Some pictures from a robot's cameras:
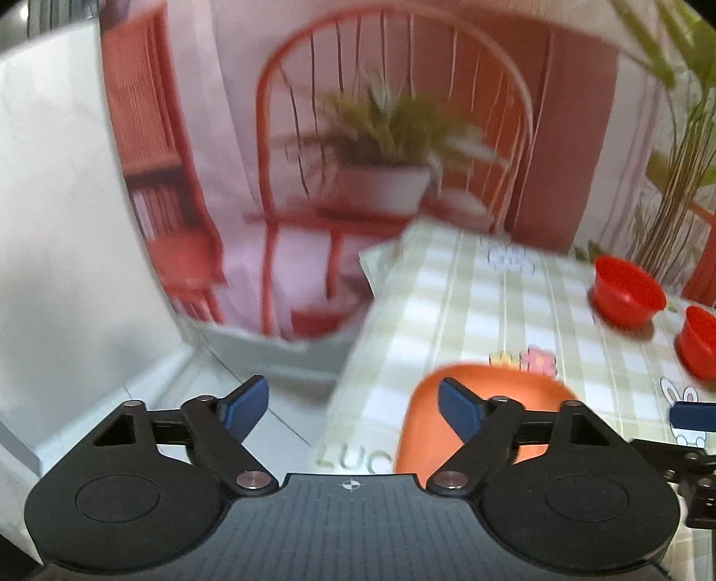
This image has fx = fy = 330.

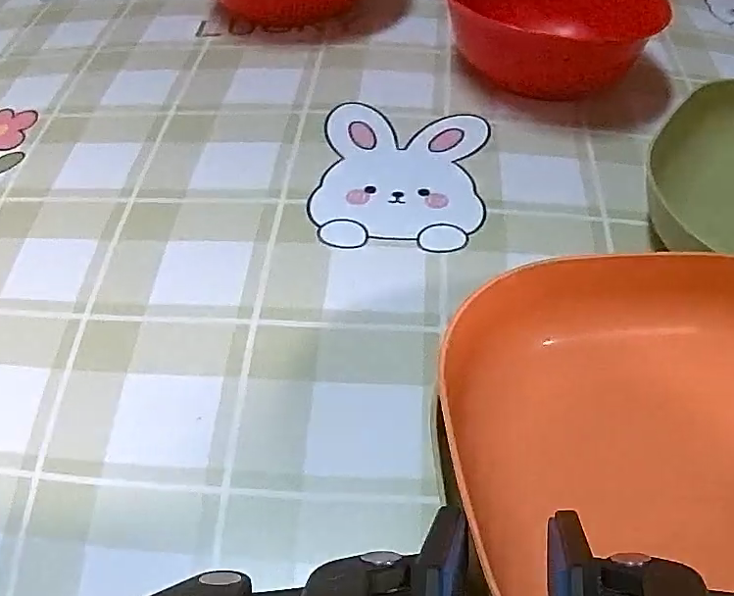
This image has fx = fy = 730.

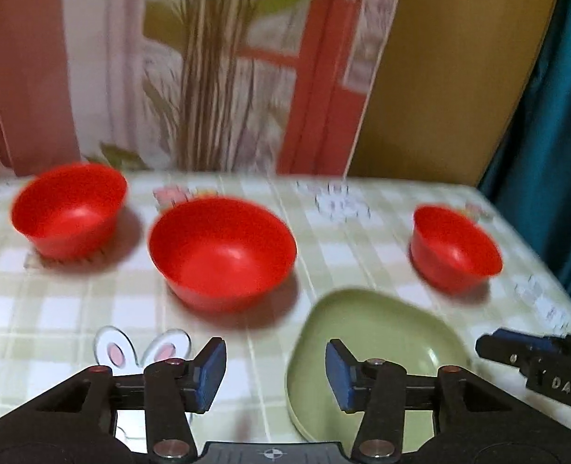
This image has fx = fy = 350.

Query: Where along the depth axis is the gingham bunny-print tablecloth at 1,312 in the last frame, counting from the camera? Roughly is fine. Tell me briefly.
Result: Depth: 22 centimeters.
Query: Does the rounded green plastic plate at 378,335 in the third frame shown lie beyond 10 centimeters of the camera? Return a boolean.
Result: true
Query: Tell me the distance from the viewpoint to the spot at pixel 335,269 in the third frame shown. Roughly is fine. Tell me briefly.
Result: Maybe 35 centimeters.
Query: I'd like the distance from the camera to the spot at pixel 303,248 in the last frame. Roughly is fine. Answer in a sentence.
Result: It's about 36 centimeters away.
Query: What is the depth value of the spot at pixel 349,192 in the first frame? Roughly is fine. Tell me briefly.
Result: Close to 55 centimeters.
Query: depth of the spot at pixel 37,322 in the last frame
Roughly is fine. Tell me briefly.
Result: 22 centimeters, roughly.
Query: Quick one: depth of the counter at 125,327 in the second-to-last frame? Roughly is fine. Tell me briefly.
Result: 26 centimeters or so.
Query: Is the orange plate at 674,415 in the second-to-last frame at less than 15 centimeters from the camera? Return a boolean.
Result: false
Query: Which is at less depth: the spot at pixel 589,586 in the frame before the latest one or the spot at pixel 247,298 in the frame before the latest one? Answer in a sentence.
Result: The spot at pixel 589,586 in the frame before the latest one is the nearer one.
